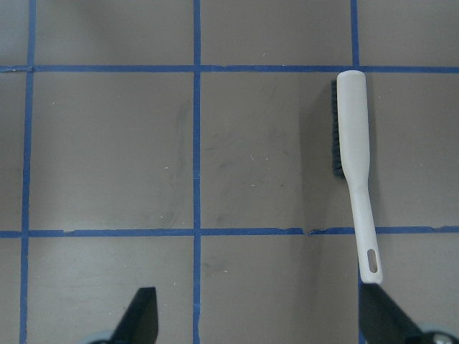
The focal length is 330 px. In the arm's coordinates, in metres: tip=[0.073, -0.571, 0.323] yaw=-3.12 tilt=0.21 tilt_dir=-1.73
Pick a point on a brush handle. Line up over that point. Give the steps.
Brush handle: pixel (351, 84)
Going straight down, the gripper lands at: (233, 236)
Offset right in the picture ≈ 0.156 m
Offset up in the picture ≈ 0.200 m
Picture right, in the arm's axes = (cos(yaw), sin(yaw)) = (cos(-3.12), sin(-3.12)) = (-1.000, -0.022)
Picture up, in the arm's axes = (-sin(yaw), cos(yaw)) = (0.022, -1.000)
Move = offset right * picture right + offset up * picture up = 0.156 * (-1.000, -0.022) + 0.200 * (0.022, -1.000) = (-0.152, -0.203) m
Target = tip + move = (0.073, -0.571) + (-0.152, -0.203) = (-0.079, -0.774) m
Length of the move = sqrt((-0.152)^2 + (-0.203)^2) = 0.254 m
Already lined up (within 0.02 m)? 0.254 >= 0.02, so no
